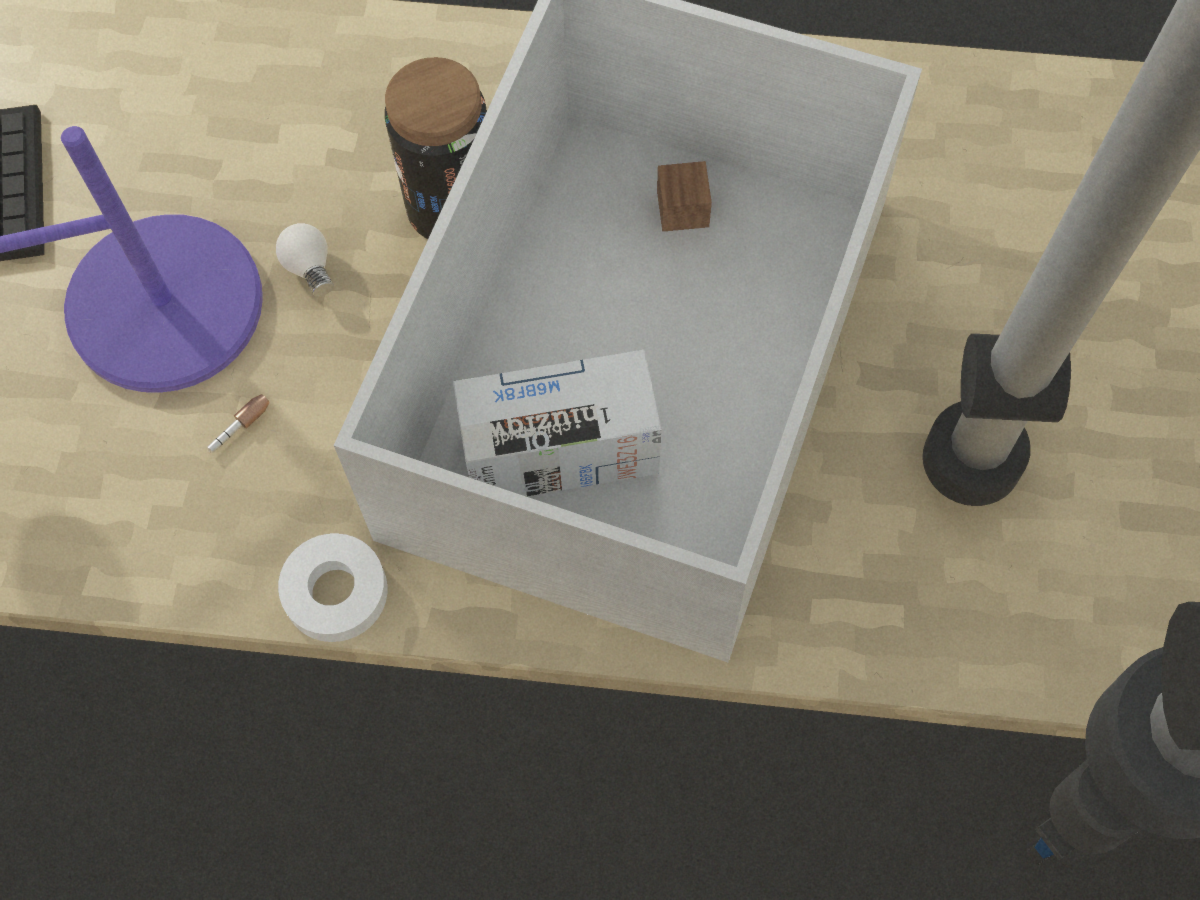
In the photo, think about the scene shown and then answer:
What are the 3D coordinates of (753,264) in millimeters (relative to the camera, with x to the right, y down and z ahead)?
(114, -138, 1216)

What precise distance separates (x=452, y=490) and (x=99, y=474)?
0.323 m

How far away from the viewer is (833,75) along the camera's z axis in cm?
110.8

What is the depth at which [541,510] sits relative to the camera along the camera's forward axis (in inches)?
37.95

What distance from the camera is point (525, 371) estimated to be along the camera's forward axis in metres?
1.097

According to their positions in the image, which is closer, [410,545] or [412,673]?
[410,545]

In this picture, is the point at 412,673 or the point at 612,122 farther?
the point at 412,673

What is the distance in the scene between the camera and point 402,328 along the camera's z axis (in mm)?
1015

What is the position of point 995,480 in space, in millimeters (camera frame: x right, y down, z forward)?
(269, 21, 1112)

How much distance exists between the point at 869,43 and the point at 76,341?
652 millimetres

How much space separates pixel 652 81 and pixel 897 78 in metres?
0.190

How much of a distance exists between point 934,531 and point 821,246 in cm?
23.6

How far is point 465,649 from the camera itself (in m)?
1.107

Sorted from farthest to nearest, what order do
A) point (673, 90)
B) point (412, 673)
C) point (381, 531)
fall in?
point (412, 673)
point (673, 90)
point (381, 531)

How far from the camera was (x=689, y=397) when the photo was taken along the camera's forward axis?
3.854 feet

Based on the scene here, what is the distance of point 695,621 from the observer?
1044 mm

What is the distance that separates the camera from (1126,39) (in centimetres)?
236.2
